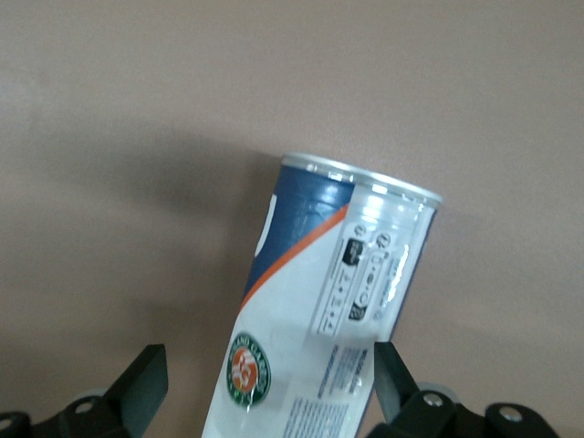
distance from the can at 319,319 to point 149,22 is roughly one hundred seventy-six millimetres
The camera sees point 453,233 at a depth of one hundred ninety-nine millimetres.
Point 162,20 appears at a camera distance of one hundred eighty-six millimetres.
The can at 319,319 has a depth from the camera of one hundred thirty millimetres.
